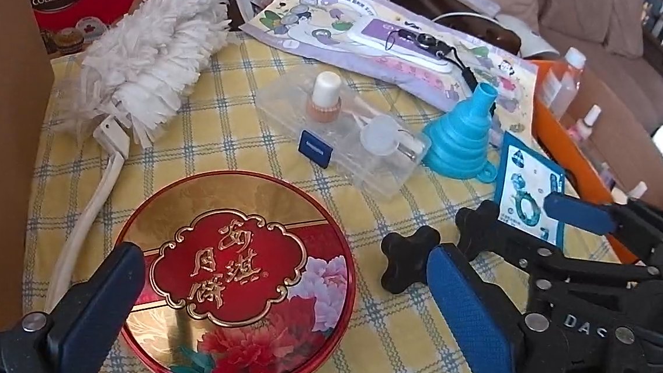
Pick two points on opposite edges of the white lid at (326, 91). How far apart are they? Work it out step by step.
Actual size: about 2.6 cm
Edges: (323, 108), (330, 71)
Size in pixels = sqrt((330 - 323)^2 + (108 - 71)^2) = 38 px
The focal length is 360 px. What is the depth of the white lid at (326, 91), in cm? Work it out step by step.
Depth = focal length * actual size / size in pixels = 360 * 2.6 / 38 = 24.6 cm
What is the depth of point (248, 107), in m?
0.291
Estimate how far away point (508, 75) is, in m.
0.348
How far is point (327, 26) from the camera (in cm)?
36.0
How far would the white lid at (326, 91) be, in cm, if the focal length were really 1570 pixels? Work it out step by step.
Depth = focal length * actual size / size in pixels = 1570 * 2.6 / 38 = 107.4 cm
